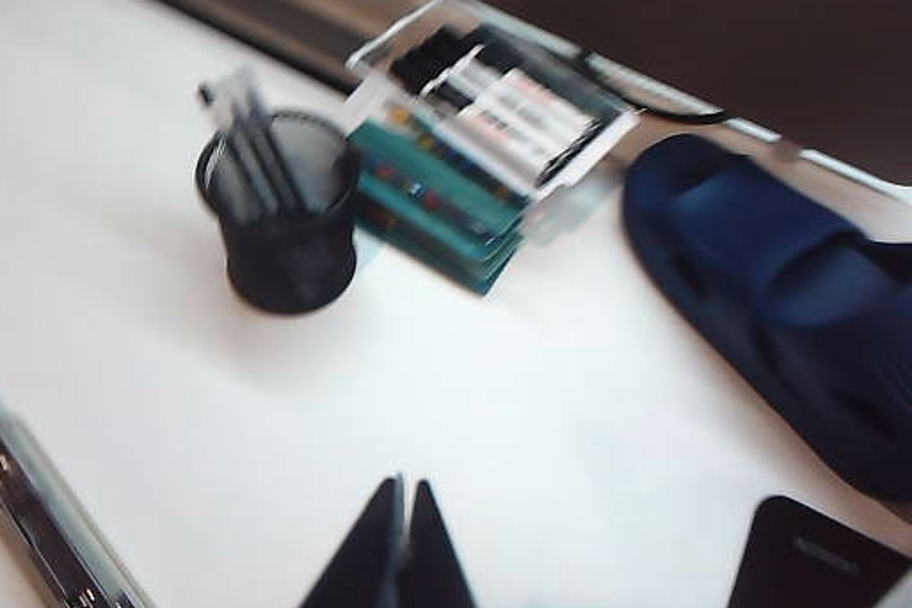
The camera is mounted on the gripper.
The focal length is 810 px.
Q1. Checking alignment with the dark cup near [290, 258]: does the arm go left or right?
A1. left

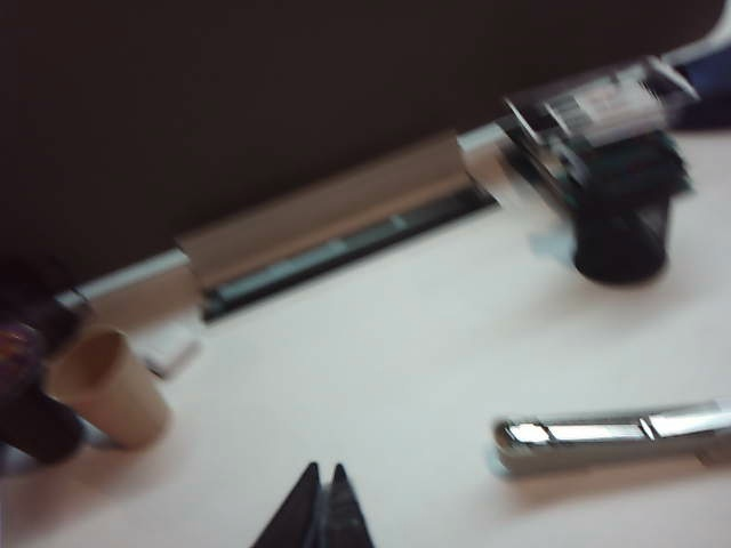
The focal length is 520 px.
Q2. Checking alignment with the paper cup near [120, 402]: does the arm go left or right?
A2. left

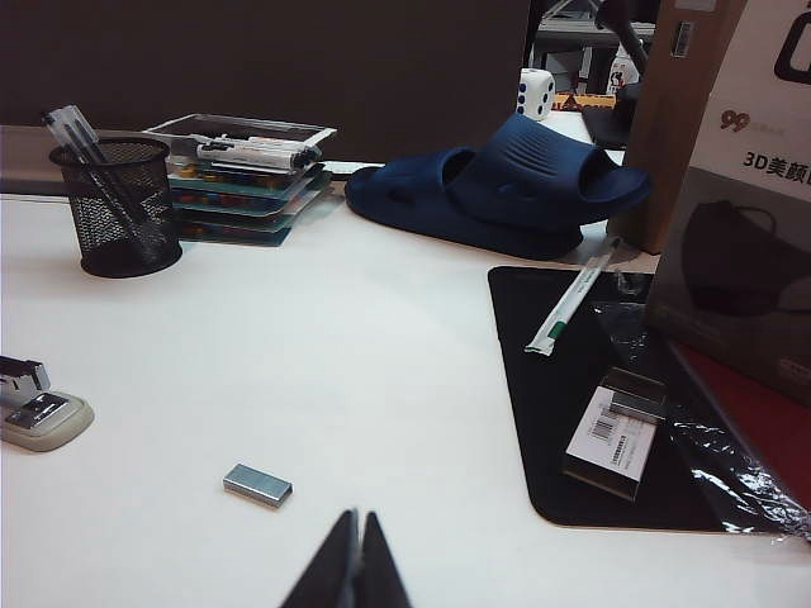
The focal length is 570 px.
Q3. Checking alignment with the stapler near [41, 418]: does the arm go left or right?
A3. left

